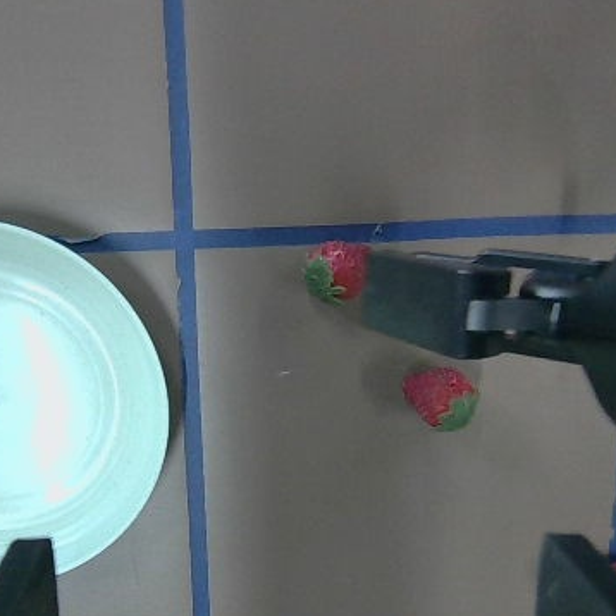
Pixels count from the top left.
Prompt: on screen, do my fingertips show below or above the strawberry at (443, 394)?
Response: below

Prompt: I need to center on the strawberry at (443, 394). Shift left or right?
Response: right

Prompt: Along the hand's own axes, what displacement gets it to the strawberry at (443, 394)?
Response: right 8.7cm, down 2.9cm, forward 24.8cm

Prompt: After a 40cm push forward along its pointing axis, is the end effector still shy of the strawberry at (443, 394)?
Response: no

